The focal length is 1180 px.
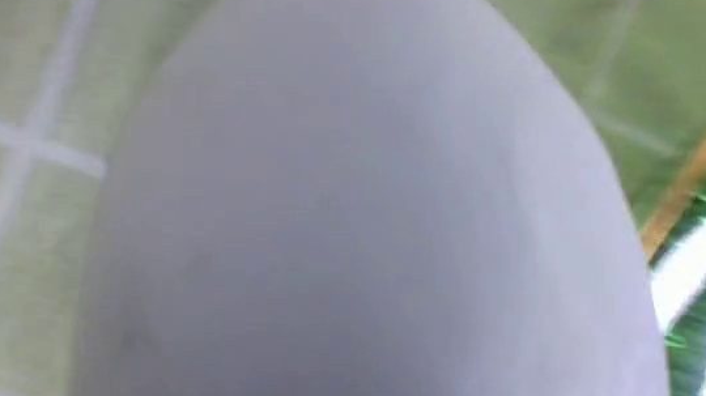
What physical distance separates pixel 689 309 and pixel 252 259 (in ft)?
0.561

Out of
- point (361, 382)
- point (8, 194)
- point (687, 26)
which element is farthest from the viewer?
point (687, 26)

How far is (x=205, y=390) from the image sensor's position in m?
0.084

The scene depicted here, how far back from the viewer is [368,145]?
3.50 inches

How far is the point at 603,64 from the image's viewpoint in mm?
226

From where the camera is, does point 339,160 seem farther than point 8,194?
No

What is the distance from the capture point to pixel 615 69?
0.744 ft

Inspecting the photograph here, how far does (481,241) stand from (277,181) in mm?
16

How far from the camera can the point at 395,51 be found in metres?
0.094

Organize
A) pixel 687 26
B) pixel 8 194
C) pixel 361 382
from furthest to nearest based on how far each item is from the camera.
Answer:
1. pixel 687 26
2. pixel 8 194
3. pixel 361 382

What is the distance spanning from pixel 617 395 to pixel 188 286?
1.33 inches

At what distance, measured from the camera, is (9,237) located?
18.1 centimetres

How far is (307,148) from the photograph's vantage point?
0.292ft

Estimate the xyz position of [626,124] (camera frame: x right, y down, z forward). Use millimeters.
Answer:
(53, -14, 230)

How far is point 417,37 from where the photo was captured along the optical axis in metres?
0.096

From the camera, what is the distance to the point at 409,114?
91mm

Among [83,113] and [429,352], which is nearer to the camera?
[429,352]

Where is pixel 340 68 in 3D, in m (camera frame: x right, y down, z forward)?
(-0.001, -0.010, 0.093)

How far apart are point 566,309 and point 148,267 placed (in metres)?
0.032

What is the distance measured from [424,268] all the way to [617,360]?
1.8cm

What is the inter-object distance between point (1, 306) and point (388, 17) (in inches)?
4.21

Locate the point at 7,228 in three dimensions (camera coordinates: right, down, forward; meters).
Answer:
(-0.053, 0.005, 0.181)

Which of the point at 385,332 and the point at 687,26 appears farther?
the point at 687,26
